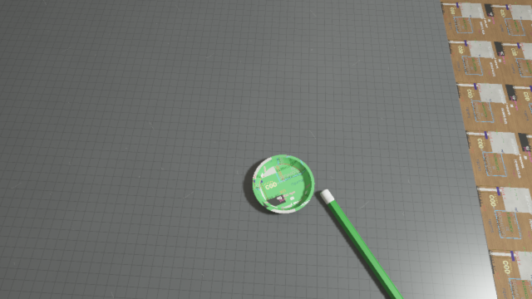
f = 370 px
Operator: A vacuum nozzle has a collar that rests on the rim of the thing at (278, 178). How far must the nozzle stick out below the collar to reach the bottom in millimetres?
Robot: 8 mm
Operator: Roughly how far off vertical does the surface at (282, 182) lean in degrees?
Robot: 90°
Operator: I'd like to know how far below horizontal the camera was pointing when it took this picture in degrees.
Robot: 65°
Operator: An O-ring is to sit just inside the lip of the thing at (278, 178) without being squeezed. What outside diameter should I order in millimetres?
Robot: 57 mm
